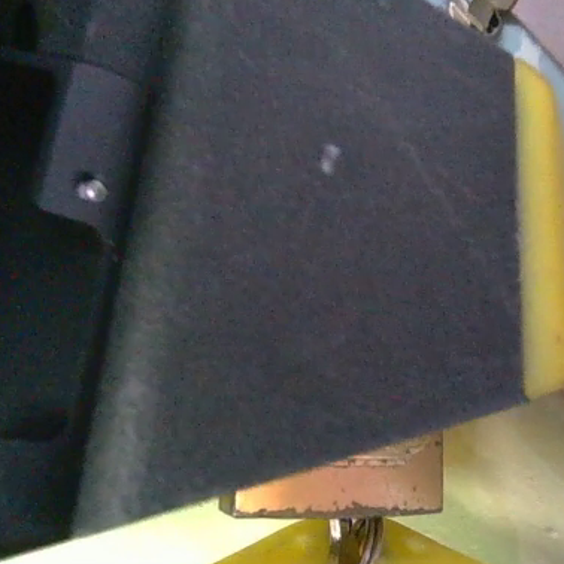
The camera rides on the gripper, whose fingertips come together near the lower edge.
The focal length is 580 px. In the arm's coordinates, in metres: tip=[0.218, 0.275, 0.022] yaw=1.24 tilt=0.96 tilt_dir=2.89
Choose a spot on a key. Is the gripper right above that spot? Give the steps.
Key: pixel (354, 548)
Where the gripper would land: (344, 552)
Error right in the image ≈ 0.003 m
Error up in the image ≈ -0.002 m
Image right, in the arm's axes = (cos(yaw), sin(yaw)) = (cos(1.24), sin(1.24)) = (0.325, 0.946)
Image up, in the arm's axes = (-sin(yaw), cos(yaw)) = (-0.946, 0.325)
Move = error right · image right + error up · image up = 0.003 · (0.325, 0.946) + (-0.002) · (-0.946, 0.325) = (0.003, 0.002) m
Goal = tip + move = (0.218, 0.275) + (0.003, 0.002) = (0.221, 0.277) m
Length of the move = √(0.003² + 0.002²) = 0.004 m
Lined up (within 0.02 m)? 0.004 < 0.02, so yes
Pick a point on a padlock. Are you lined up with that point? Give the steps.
Padlock: pixel (337, 488)
Where the gripper would land: (344, 552)
Error right in the image ≈ 0.003 m
Error up in the image ≈ 0.002 m
Image right, in the arm's axes = (cos(yaw), sin(yaw)) = (cos(1.24), sin(1.24)) = (0.325, 0.946)
Image up, in the arm's axes = (-sin(yaw), cos(yaw)) = (-0.946, 0.325)
Move = error right · image right + error up · image up = 0.003 · (0.325, 0.946) + 0.002 · (-0.946, 0.325) = (-0.001, 0.003) m
Goal = tip + move = (0.218, 0.275) + (-0.001, 0.003) = (0.217, 0.278) m
Length of the move = √((-0.001)² + 0.003²) = 0.003 m
Lined up (within 0.02 m)? 0.003 < 0.02, so yes
